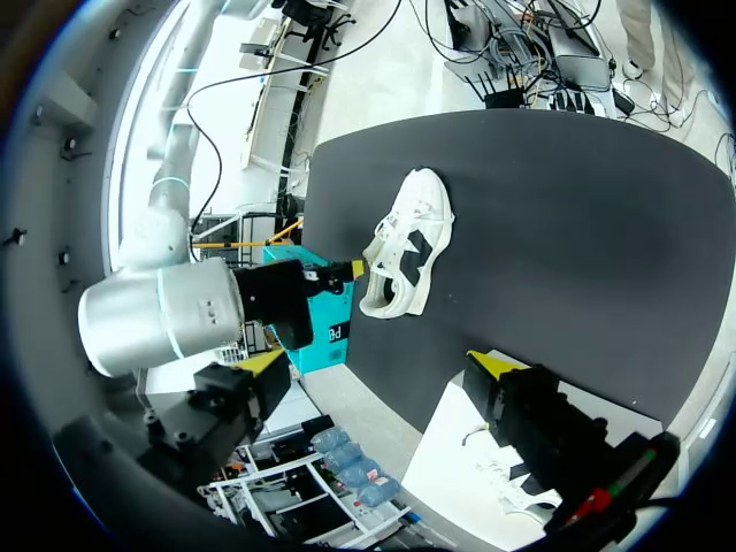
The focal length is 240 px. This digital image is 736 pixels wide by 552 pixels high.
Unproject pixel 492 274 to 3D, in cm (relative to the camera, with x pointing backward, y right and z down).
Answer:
(-36.0, 19.3, 0.7)

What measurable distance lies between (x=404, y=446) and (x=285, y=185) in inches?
136.19

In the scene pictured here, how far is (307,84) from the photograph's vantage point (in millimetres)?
2735

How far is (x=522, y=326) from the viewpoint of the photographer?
1.049 feet

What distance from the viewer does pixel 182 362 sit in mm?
2640

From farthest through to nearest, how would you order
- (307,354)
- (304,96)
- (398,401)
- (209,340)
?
(304,96) > (307,354) > (398,401) > (209,340)

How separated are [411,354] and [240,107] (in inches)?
136.30

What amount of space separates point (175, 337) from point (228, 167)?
3.21 m

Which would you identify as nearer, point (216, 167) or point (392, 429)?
point (392, 429)

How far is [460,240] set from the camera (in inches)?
15.85

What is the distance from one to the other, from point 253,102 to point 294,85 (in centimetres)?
76.8

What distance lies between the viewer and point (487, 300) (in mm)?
369

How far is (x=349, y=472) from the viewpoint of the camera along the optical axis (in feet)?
5.96

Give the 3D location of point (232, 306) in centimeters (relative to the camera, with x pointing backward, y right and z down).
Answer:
(-20.1, -13.4, 3.5)

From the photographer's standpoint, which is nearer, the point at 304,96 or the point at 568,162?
the point at 568,162

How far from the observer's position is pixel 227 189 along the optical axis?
259.2 centimetres

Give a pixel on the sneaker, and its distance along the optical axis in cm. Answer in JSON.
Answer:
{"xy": [408, 247], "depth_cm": 41.1}

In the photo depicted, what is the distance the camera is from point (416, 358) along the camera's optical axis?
0.50 metres
